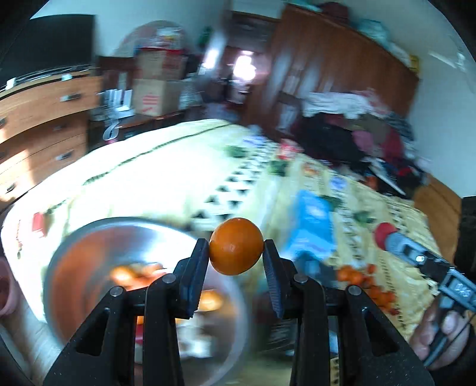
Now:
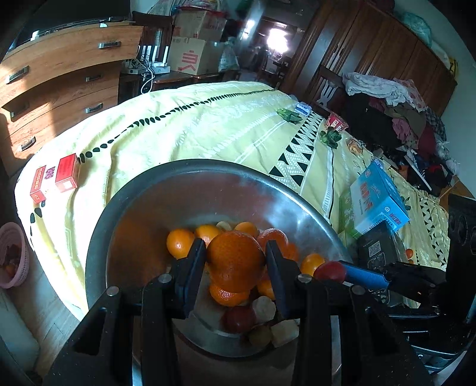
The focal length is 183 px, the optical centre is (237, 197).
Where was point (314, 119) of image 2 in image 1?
[267, 149]
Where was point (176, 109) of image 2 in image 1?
[122, 163]
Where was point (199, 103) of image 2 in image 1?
[145, 153]
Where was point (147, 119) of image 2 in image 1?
[97, 176]
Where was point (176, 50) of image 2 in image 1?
[139, 92]
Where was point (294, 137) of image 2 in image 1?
[231, 175]
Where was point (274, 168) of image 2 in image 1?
[197, 211]
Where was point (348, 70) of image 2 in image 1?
[306, 91]
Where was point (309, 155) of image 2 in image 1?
[247, 190]
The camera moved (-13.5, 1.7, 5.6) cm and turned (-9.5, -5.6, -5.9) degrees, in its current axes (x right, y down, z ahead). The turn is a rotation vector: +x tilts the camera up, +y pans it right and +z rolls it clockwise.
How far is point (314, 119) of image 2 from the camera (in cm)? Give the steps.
Same point in image 1: (267, 149)
Lens distortion: too large to triangulate
Depth by eye ≈ 93.5 cm
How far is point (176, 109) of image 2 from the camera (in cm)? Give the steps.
Same point in image 1: (122, 163)
Lens distortion: too large to triangulate
Depth by eye ≈ 43.8 cm
